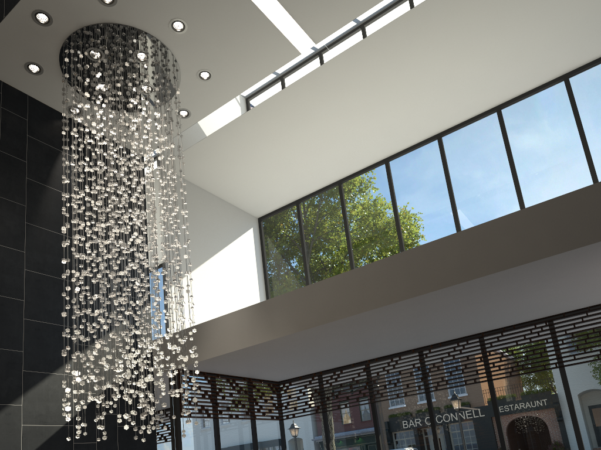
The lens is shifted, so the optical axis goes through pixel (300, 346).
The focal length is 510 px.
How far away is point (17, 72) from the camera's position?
18.5 feet

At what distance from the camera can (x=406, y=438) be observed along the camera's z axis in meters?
7.24

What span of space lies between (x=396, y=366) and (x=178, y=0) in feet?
17.0

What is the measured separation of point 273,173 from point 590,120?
4431 millimetres

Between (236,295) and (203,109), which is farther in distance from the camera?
(236,295)

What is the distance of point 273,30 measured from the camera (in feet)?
18.0

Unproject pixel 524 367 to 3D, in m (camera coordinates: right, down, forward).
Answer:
(2.87, 0.27, 6.47)

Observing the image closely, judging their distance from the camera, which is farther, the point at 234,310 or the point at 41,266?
the point at 234,310

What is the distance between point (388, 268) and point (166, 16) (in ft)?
11.3

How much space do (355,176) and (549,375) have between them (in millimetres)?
4373

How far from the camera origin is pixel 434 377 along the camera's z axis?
7.13 metres

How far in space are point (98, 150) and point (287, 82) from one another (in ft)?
8.12

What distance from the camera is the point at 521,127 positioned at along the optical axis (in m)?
6.91

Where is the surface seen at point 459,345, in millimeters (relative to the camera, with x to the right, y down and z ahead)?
(2175, -5, 6908)

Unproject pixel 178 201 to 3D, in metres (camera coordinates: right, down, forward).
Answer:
(-1.87, -2.21, 7.72)

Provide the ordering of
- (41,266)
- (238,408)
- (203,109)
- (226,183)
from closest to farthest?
(41,266) < (203,109) < (238,408) < (226,183)

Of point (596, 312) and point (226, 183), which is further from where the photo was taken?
point (226, 183)

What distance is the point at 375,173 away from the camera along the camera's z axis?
8.14m

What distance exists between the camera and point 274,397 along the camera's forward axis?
332 inches

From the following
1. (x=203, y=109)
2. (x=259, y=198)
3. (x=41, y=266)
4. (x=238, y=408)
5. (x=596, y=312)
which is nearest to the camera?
(x=41, y=266)

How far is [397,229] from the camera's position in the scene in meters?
7.75

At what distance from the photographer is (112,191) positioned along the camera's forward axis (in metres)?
5.12

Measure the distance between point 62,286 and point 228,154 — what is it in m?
3.23
